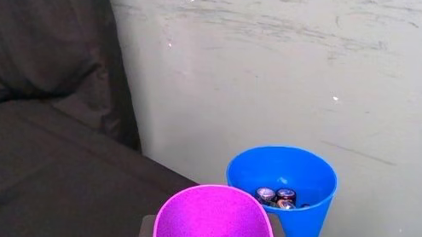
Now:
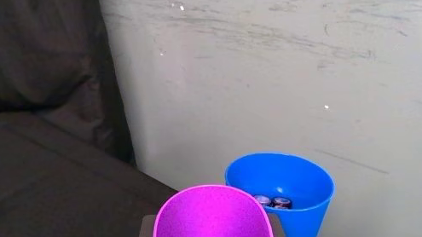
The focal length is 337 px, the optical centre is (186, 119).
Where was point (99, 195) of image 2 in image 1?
[109, 181]
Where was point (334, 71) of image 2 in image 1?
[344, 62]
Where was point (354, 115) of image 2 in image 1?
[362, 107]
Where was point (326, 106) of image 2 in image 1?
[335, 98]
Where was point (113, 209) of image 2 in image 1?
[124, 195]
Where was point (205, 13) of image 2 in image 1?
[215, 3]
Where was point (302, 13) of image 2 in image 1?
[313, 4]
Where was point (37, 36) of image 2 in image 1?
[47, 24]
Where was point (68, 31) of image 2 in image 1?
[78, 20]
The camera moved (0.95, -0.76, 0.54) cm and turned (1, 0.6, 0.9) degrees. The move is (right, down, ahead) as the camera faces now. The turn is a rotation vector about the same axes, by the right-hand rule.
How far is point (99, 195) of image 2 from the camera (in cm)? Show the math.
In image 1: (109, 181)
Lens distortion: small
With the camera's turn undone = (109, 181) rotated by (-1, -0.6, -0.9) degrees = (106, 188)
Disparity in x = 106 - 99 = 7 px, too small to triangulate
Estimated depth ≈ 47.6 cm
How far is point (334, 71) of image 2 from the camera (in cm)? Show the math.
In image 1: (344, 62)
Lens distortion: small
With the camera's turn undone = (344, 62) rotated by (-1, -0.6, -0.9) degrees = (338, 66)
Disparity in y = 66 - 71 = -5 px, too small to triangulate
Estimated depth ≈ 51.9 cm
